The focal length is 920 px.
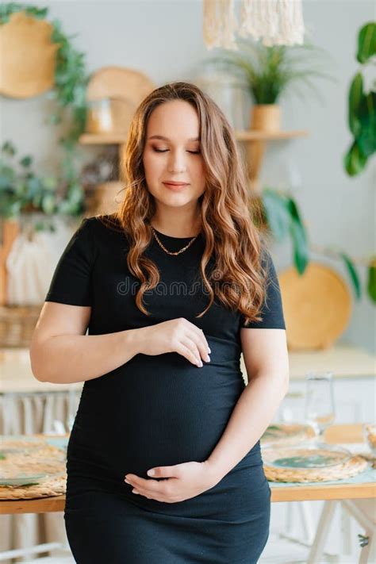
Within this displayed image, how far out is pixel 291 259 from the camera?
4133 millimetres

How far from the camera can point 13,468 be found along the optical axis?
6.38ft

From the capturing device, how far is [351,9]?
13.2ft

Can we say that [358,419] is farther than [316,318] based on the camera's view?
No

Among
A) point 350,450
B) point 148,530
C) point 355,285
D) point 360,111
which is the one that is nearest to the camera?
point 148,530

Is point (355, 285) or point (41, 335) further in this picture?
point (355, 285)

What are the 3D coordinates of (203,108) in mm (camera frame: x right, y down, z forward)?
(28, -319, 1692)

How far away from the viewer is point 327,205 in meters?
4.10

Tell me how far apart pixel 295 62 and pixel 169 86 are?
94.0 inches

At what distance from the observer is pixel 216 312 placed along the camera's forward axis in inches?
67.8

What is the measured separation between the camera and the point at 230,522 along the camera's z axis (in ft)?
5.49

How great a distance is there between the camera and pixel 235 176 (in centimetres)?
176

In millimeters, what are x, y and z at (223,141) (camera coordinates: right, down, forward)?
(66, -262, 1722)

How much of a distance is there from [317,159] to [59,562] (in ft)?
7.67

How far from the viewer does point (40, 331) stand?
171cm

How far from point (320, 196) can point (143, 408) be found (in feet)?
8.56

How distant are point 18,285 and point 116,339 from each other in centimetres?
243

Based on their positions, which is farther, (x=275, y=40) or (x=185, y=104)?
(x=275, y=40)

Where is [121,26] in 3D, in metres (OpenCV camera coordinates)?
(-0.29, -1.10, 3.98)

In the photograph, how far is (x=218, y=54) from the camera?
4.00 m

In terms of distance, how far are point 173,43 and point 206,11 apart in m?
1.95

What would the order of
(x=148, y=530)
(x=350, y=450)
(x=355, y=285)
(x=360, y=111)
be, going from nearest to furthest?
(x=148, y=530) < (x=350, y=450) < (x=360, y=111) < (x=355, y=285)

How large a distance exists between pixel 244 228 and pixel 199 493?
51 centimetres
